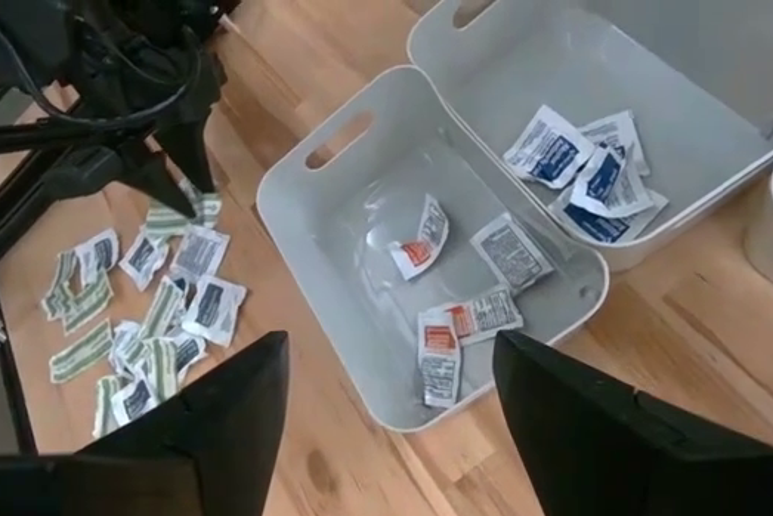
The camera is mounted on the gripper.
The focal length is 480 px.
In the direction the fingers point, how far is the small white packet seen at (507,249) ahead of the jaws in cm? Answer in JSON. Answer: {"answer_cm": 20.2}
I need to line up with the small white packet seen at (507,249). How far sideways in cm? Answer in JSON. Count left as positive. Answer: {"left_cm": -9.0}
